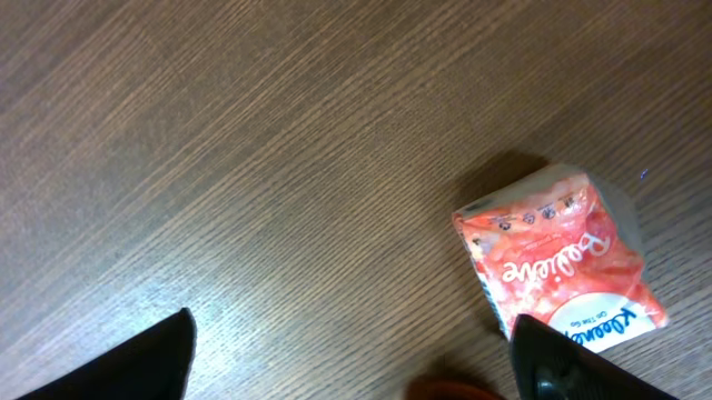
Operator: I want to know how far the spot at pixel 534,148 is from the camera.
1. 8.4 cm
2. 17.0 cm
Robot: 2
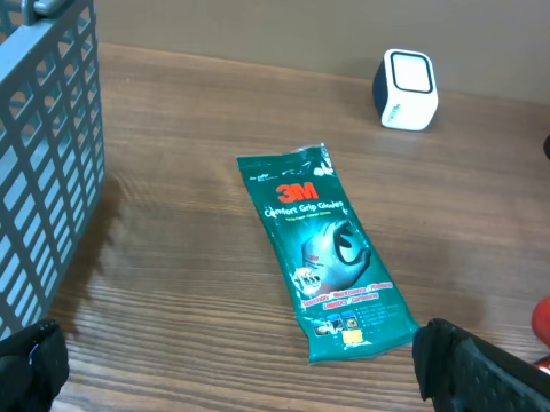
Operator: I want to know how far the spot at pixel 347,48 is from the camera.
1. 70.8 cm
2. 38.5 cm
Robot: 1
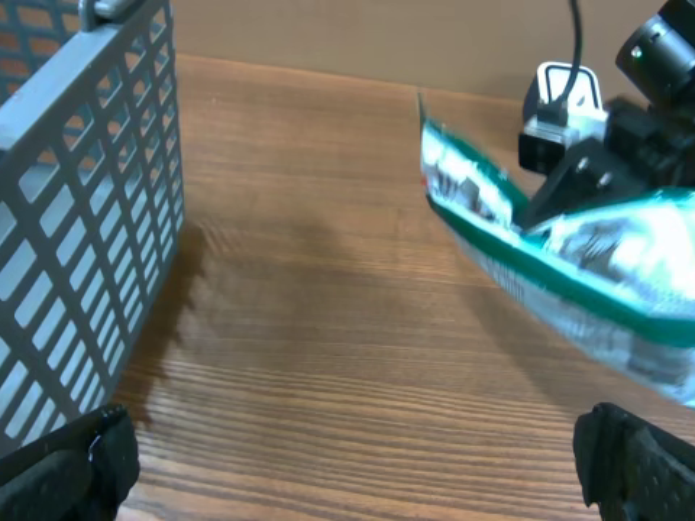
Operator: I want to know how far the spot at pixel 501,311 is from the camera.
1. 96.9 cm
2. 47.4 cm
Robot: 2
